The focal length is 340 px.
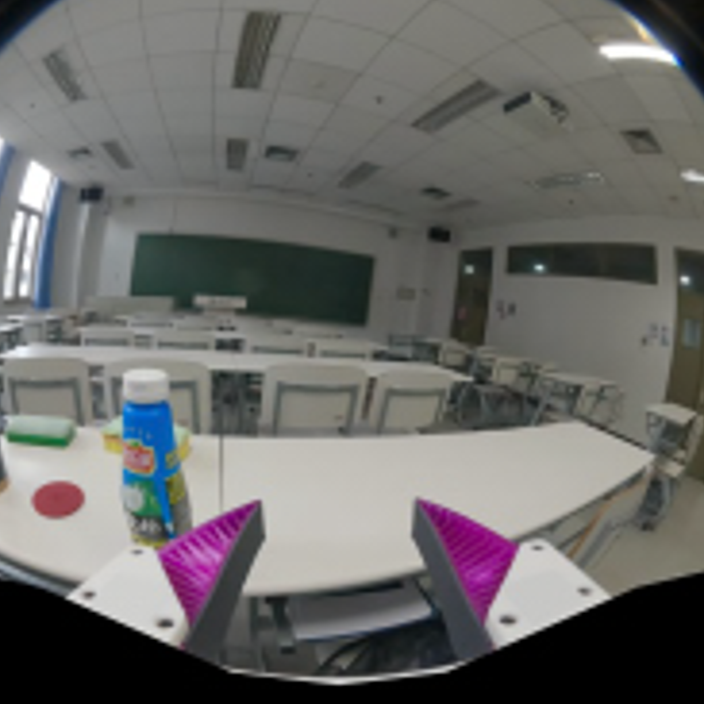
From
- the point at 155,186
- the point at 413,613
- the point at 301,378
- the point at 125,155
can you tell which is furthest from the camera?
the point at 155,186

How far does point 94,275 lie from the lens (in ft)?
16.266

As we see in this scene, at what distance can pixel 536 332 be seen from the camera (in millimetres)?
5143

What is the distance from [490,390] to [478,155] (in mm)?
2750

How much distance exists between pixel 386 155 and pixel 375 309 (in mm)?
3907

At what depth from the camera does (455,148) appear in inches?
125.50

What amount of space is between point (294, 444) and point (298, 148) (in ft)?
13.709

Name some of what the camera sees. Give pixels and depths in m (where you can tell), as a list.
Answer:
- red round coaster-like disc (63, 502)
- green chalkboard (248, 275): 6.173 m
- clear bottle (151, 455)
- door (702, 336)
- white table (371, 498): 0.493 m

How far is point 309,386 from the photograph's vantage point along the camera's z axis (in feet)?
4.538

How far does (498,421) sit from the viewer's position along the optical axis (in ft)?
13.685

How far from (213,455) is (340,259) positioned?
21.681 feet

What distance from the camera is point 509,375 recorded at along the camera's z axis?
3601mm

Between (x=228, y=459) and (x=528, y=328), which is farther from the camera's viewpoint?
(x=528, y=328)

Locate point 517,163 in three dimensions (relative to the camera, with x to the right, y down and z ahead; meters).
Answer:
(1.940, -2.245, 3.116)

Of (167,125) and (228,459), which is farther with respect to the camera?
(167,125)

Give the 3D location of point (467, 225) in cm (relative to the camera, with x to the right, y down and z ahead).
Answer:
(243.4, -270.9, 647.0)

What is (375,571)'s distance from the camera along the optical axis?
0.327 metres

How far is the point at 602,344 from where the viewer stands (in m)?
3.887
